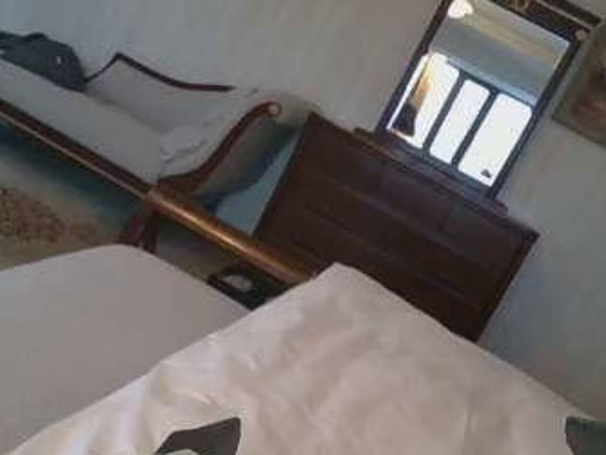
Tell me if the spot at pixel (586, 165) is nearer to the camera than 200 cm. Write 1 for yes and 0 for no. 0
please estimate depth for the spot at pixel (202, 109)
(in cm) It's about 371.9 cm away.
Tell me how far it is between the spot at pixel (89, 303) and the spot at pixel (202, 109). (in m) I get 2.442 m.
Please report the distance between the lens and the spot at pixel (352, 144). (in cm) Depth: 323.4 cm.
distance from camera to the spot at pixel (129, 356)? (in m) It's about 1.268 m away.
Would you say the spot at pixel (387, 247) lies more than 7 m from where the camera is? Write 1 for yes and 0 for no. 0
